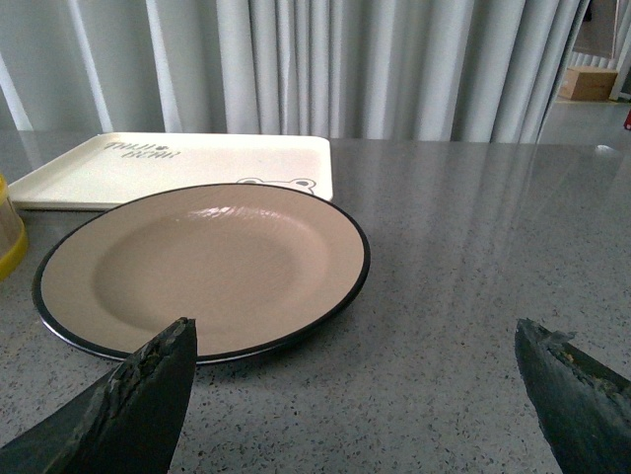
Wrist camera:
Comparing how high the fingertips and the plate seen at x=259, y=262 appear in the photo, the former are lower.
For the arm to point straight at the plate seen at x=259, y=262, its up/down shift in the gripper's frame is 10.9 centimeters down.
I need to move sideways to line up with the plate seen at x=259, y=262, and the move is 5.5 centimeters left.
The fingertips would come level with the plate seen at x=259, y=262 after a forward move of 19.9 centimeters.
